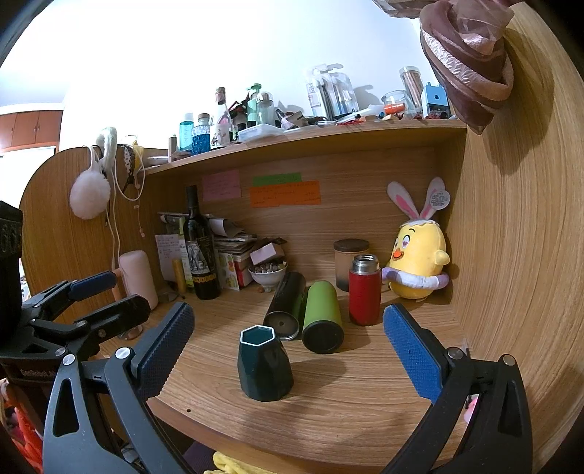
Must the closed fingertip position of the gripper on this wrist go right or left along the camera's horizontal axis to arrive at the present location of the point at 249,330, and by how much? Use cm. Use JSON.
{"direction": "left", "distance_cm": 5.0}

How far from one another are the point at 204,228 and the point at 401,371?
51.2cm

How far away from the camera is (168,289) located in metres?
0.620

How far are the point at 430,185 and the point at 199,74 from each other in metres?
0.854

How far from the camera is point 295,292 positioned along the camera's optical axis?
44.6 centimetres

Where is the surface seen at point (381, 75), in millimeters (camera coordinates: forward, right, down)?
(457, 262, -466)

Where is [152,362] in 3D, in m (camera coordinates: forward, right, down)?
(0.066, -0.052, 0.046)

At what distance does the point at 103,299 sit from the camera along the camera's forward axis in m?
0.421

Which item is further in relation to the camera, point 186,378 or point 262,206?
point 262,206

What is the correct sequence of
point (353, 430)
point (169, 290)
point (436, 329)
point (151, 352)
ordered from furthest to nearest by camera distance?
point (169, 290) → point (436, 329) → point (353, 430) → point (151, 352)

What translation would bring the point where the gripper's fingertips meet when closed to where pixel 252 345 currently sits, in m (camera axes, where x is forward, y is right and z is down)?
(0.105, -0.040, 0.081)

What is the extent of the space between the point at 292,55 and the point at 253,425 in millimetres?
858

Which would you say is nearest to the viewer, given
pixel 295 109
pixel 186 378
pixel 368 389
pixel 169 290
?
pixel 368 389

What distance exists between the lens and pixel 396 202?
509 mm

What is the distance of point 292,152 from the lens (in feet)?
1.582

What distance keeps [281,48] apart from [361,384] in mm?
863

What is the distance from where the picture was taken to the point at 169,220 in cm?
59.6

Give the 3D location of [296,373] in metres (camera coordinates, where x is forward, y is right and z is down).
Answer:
(0.290, 0.013, 0.193)

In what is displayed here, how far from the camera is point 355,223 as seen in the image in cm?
57.5

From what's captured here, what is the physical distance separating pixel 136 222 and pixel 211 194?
265mm

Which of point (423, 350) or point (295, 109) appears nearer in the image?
point (423, 350)

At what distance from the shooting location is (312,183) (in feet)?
1.926

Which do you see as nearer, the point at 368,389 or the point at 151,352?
the point at 151,352

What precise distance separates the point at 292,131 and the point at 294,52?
0.420 metres

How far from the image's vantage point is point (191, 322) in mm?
103

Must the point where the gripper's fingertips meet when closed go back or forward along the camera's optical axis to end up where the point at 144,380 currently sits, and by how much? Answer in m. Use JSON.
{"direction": "back", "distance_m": 0.071}

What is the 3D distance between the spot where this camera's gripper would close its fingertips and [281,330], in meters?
0.278
